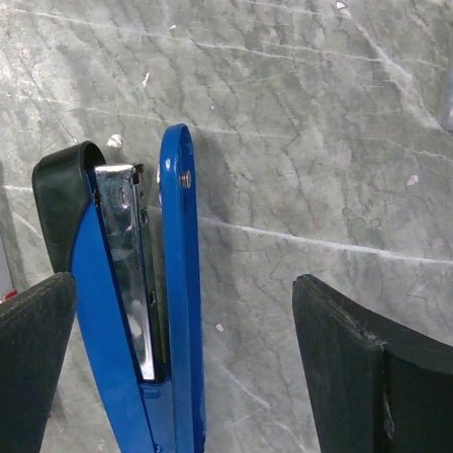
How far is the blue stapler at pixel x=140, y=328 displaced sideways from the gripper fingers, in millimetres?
19 millimetres left

